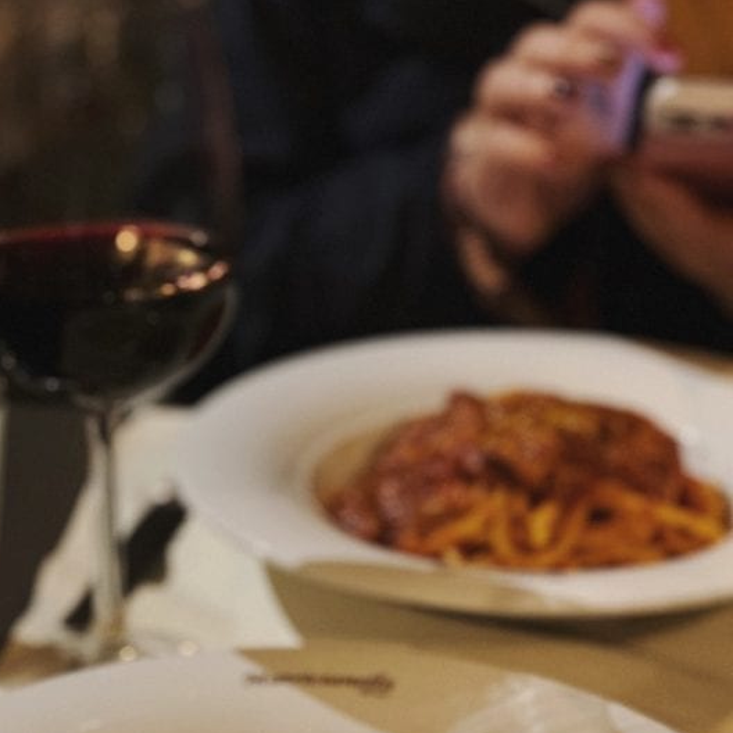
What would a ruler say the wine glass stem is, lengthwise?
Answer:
It's about 8.5 cm long.
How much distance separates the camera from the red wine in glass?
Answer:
Around 79.1 cm.
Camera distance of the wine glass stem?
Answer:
Looks like 82.9 cm.
